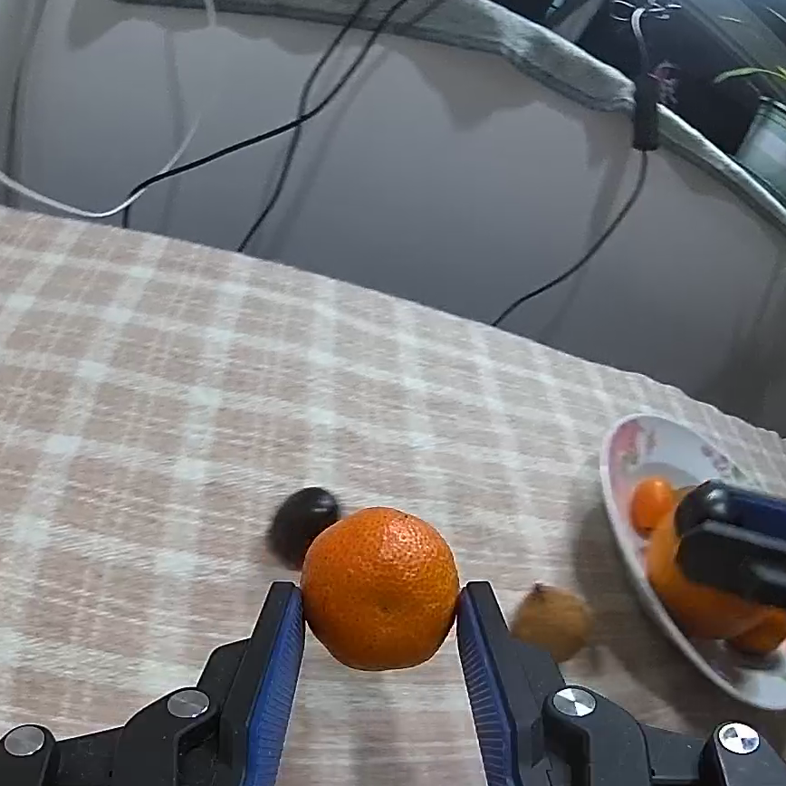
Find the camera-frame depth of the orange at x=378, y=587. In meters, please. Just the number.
0.111
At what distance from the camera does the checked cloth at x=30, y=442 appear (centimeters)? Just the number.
16.8
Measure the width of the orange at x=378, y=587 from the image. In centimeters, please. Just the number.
3.4
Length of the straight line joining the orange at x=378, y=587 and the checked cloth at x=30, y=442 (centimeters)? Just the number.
13.9
